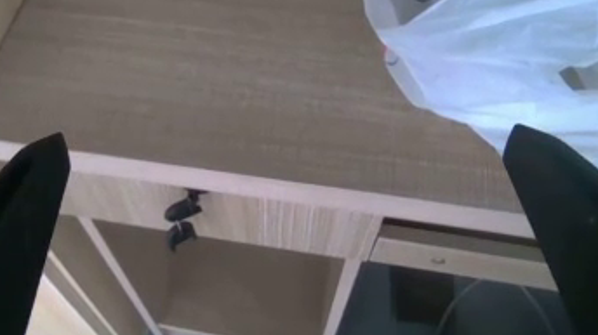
The bag near (544,7) is at a depth of 29.6 cm.
From the viewpoint of this photo, the point at (4,51) is 42.5 cm away.
The bag near (544,7) and the point at (357,226) sit about 22.1 cm from each other.
From where the picture was taken, the point at (343,155) is about 39.5 cm away.
